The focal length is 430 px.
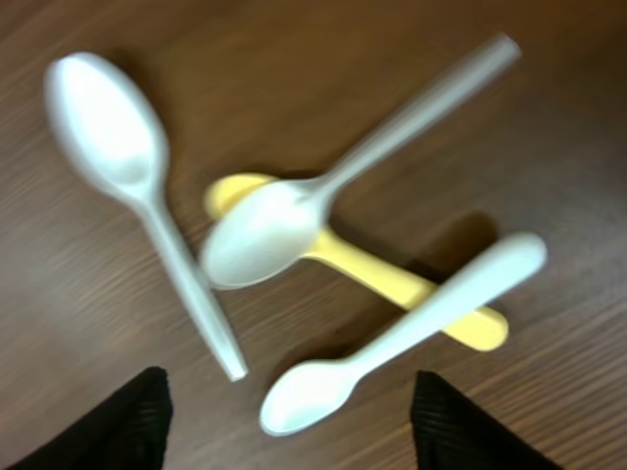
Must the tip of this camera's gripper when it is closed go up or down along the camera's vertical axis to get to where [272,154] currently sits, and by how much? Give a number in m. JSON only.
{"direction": "up", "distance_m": 0.072}

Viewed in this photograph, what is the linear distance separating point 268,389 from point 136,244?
0.102 m

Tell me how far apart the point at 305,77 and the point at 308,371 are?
0.462 ft

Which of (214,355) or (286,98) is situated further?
(214,355)

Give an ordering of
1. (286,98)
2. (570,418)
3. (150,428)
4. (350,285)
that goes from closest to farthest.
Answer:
(150,428) → (286,98) → (350,285) → (570,418)

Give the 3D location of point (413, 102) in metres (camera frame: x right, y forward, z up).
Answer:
(0.046, 0.197, 0.061)

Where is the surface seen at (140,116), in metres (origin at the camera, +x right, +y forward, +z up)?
(-0.075, 0.179, 0.051)

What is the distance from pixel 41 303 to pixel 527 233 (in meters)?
0.246

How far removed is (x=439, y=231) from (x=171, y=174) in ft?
0.433

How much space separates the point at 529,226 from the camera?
21.1 cm

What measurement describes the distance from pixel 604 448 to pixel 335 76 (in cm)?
24.7

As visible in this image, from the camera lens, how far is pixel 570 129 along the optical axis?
0.203 metres

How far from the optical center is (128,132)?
18.1 cm

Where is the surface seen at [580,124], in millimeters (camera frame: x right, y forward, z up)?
(124, 203, 52)

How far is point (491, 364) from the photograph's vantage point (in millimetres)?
226

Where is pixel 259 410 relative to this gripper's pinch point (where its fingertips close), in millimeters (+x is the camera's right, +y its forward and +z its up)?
(-24, 132, -60)

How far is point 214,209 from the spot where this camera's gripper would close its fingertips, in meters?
0.116

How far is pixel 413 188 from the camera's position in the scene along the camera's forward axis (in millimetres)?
206

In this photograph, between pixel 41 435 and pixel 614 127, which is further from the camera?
pixel 41 435

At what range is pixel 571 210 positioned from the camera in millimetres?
211

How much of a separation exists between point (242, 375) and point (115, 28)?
0.178 meters

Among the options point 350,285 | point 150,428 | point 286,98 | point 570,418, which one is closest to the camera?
point 150,428

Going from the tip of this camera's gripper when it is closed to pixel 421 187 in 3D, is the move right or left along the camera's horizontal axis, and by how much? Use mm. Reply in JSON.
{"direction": "right", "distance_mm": 57}

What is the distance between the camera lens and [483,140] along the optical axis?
0.665ft

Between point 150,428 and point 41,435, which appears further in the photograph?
point 41,435

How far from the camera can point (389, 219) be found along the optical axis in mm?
208

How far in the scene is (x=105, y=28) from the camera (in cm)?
18.1
